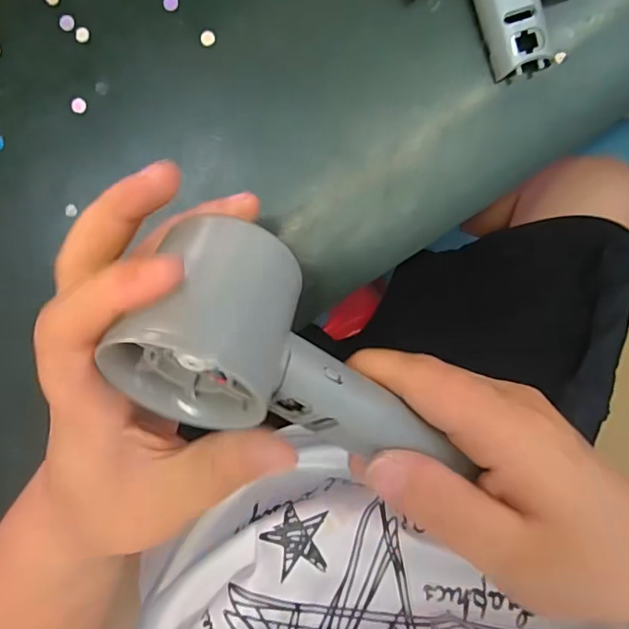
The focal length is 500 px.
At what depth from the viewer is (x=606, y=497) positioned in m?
0.185

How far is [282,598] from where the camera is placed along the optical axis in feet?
0.957

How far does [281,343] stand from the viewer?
6.68 inches

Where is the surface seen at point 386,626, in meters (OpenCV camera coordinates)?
(0.037, 0.158, 0.278)

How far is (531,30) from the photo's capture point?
0.254 metres

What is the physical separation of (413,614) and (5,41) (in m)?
0.387

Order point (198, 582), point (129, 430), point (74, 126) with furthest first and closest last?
point (198, 582)
point (74, 126)
point (129, 430)

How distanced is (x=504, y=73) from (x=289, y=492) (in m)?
0.293

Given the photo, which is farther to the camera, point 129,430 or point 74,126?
point 74,126

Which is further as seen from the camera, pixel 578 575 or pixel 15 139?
pixel 15 139

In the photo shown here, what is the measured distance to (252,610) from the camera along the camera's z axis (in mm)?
289

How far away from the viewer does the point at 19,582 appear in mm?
233

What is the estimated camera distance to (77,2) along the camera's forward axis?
0.264 m

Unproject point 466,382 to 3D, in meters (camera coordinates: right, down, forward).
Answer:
(0.057, 0.024, 0.190)

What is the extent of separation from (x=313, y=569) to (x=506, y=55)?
0.305 meters

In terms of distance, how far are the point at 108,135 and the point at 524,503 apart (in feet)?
0.892

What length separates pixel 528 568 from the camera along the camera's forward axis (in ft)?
0.591

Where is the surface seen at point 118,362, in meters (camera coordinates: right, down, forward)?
(-0.066, 0.015, 0.169)

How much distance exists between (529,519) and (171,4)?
0.992 ft

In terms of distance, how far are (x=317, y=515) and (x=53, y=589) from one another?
0.449 ft

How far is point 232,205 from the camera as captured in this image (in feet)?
0.635

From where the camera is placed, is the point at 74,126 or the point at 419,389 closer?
the point at 419,389

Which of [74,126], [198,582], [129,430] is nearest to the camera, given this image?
[129,430]
